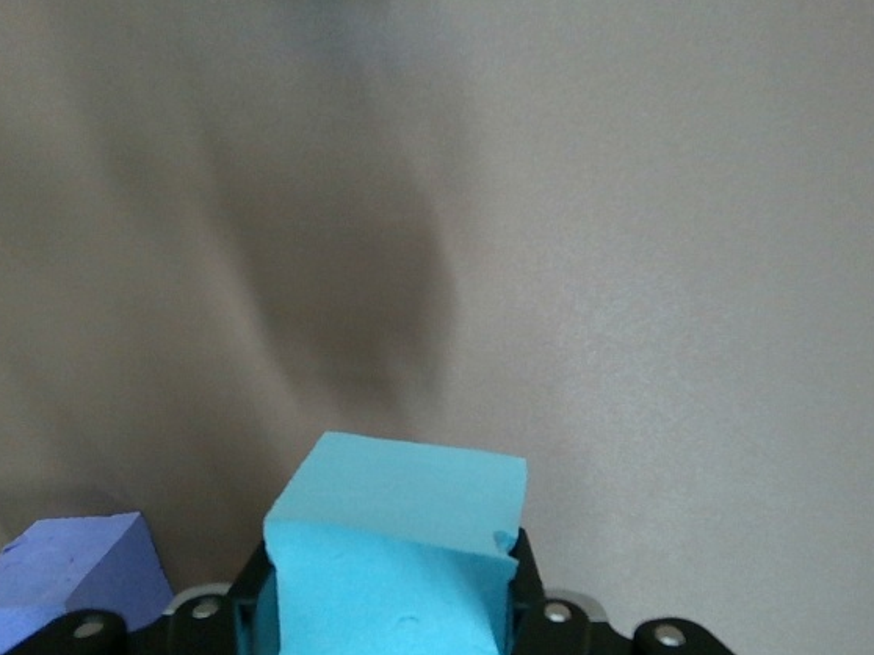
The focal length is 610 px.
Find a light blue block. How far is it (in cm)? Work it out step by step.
Position in the image: (390, 536)
Edges: (277, 572), (507, 601)
Apparent size = sqrt((507 - 277)^2 + (601 - 572)^2) = 232 px
True size ≈ 5.2 cm
Depth = focal length * true size / apparent size = 610 * 5.2 / 232 = 13.7 cm
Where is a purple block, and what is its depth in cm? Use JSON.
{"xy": [83, 561], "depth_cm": 26.7}
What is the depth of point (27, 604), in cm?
24.6
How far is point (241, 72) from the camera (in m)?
0.225
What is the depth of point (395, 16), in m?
0.215
